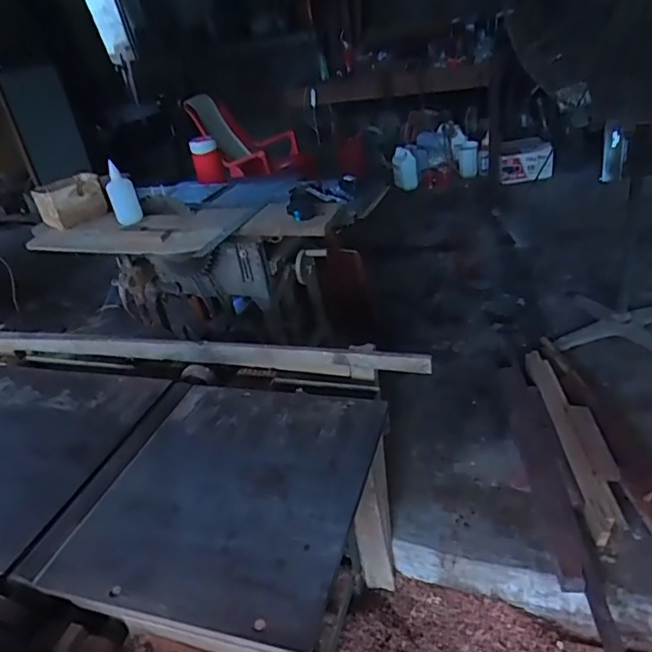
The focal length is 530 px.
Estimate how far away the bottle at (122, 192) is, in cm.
163.9
